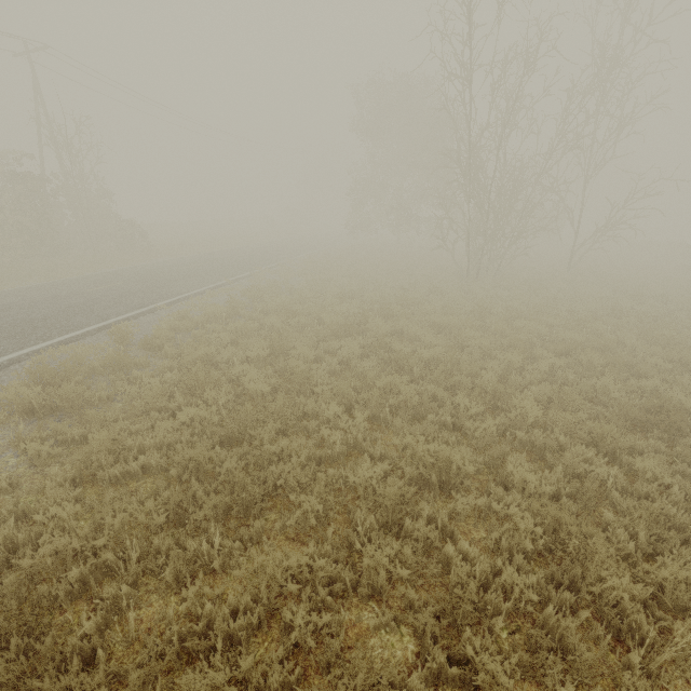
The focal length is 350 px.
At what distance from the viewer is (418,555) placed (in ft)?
12.8

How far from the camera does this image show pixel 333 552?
412cm

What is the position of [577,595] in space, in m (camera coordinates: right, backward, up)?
(2.48, -3.70, -2.67)

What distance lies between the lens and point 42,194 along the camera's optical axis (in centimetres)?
1866

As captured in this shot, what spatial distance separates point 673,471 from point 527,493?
286cm

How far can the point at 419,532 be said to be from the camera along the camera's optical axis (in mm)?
3916

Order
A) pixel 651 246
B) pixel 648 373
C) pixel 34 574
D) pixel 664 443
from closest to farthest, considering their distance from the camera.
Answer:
pixel 34 574
pixel 664 443
pixel 648 373
pixel 651 246

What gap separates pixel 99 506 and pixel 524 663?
4799 millimetres

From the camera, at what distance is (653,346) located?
9336 millimetres

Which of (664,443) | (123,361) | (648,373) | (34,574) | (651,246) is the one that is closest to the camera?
(34,574)

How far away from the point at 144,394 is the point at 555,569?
699cm

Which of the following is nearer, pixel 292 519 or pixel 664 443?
pixel 292 519

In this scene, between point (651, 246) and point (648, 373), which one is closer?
point (648, 373)

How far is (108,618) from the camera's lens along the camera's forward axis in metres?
3.34

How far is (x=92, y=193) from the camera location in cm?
2712

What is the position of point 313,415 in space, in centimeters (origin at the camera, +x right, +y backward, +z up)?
(-60, -656, -132)

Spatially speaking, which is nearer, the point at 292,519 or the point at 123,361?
the point at 292,519

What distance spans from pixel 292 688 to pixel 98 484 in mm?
3916

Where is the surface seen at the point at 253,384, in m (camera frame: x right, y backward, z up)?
(-1.81, -6.79, -0.77)

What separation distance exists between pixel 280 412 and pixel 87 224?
2307 centimetres

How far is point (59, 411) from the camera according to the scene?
642cm

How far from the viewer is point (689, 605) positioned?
11.3ft
